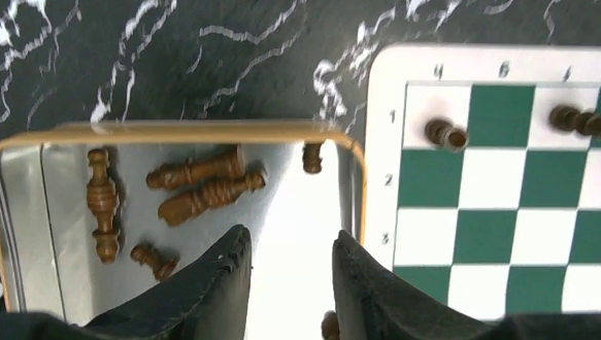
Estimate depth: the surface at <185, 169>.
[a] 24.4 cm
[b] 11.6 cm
a
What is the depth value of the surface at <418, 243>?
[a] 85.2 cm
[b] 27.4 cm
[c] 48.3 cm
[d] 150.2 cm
b
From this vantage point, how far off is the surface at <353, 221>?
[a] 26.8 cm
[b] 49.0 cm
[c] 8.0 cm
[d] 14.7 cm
a
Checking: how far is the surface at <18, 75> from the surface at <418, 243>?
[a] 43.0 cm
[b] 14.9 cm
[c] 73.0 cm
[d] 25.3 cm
d
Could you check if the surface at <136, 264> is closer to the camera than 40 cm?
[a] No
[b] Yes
b
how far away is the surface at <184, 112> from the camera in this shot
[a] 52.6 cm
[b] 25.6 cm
b
